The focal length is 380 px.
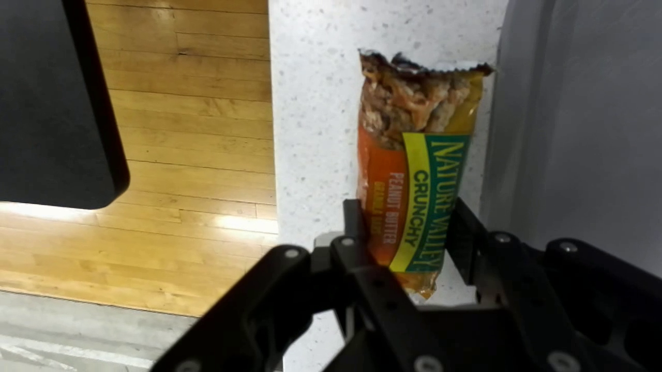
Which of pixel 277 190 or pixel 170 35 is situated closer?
pixel 277 190

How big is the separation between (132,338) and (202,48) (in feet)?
4.439

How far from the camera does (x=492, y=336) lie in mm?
85

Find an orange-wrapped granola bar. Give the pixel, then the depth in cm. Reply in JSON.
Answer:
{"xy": [416, 160], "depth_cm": 13.6}

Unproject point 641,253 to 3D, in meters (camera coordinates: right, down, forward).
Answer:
(0.155, 0.037, 0.191)

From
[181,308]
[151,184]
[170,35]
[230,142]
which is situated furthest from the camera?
[181,308]

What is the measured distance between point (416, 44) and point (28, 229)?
178.7 cm

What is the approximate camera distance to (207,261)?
1421 millimetres

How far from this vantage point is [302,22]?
163 millimetres

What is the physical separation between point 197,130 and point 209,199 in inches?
9.72

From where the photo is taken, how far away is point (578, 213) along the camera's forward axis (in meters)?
0.185

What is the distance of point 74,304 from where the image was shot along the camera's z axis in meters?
1.622

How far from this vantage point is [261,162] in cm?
119.2

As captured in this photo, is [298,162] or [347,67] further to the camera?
[298,162]

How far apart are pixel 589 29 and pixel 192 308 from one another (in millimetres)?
1661

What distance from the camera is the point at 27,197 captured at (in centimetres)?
22.8

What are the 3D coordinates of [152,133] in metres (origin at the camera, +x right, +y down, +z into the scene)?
(-0.575, -0.152, 1.194)

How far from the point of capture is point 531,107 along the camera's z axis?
15.8 centimetres
